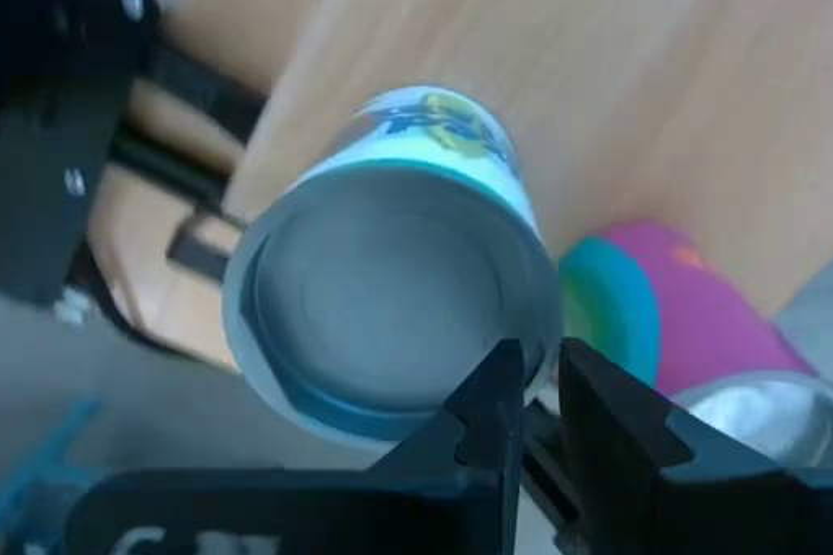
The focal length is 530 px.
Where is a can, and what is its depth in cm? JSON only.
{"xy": [391, 271], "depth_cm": 11.3}
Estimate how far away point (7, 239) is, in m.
0.317
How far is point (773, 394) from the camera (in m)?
0.119
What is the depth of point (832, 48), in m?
0.162
